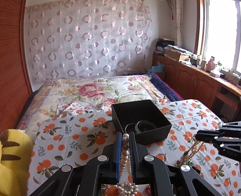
The point at <128, 6> sits 1632 mm from the camera.
Given the point at <161, 111> and the orange-print cloth located at <80, 127>, the farther one from the lens is the point at <161, 111>.
Between the floral quilt located at <95, 89> and the point at <176, 12>, the nearer to the camera turns out to be the floral quilt located at <95, 89>.
The point at <121, 145> sits 101 mm from the camera.
The depth of the point at <94, 58> is 1971 mm.
Ranking the point at <194, 137> and the point at <173, 16> by depth, the farther comes out as the point at <173, 16>.
The straight-line distance between the floral quilt located at <95, 89> and the point at <94, 58> is 1028 mm.
